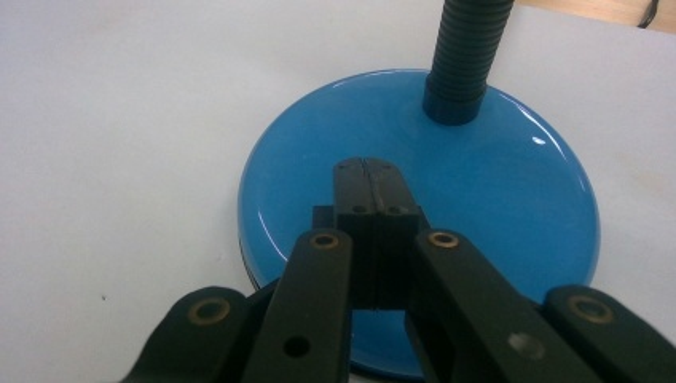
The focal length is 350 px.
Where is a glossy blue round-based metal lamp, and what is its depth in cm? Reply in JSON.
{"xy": [488, 165], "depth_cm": 13.3}
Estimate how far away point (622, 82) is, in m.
0.19
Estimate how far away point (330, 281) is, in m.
0.06
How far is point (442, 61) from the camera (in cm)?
13.0
